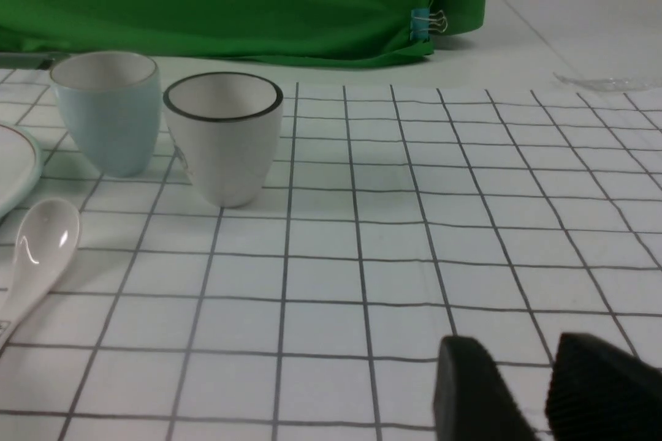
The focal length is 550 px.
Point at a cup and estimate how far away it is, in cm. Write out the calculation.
Pixel: (109, 108)
Edges: (101, 51), (115, 176)
Size in the image = sqrt((115 - 101)^2 + (176 - 51)^2) = 126 px
True size: about 9.1 cm
Depth = focal length * true size / size in the image = 550 * 9.1 / 126 = 39.7 cm
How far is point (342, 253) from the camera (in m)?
0.361
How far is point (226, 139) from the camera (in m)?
0.342
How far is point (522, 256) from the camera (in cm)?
36.5
